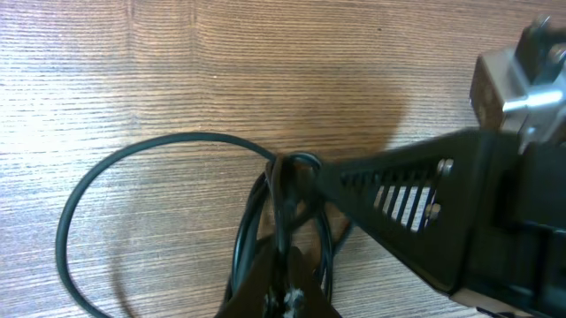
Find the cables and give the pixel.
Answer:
(203, 135)

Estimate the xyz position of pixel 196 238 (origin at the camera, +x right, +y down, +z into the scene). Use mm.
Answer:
(-53, 48, 176)

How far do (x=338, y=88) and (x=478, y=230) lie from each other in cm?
12.9

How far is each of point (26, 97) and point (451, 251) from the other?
220mm

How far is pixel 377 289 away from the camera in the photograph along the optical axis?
0.20 m

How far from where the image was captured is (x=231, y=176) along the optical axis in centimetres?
18.1

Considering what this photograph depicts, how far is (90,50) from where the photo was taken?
0.16m

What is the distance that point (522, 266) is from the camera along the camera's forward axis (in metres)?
0.08

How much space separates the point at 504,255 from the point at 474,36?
20.4 cm

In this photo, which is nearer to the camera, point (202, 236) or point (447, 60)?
point (202, 236)

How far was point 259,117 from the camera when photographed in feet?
0.61

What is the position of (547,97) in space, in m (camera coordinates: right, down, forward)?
(0.112, -0.026, 0.120)

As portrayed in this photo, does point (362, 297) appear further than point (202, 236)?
Yes

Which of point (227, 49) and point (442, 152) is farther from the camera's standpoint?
point (227, 49)

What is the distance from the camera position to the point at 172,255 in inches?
6.81

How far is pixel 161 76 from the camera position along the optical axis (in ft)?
0.57

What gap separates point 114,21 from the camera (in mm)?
167

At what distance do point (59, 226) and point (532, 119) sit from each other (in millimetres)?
248
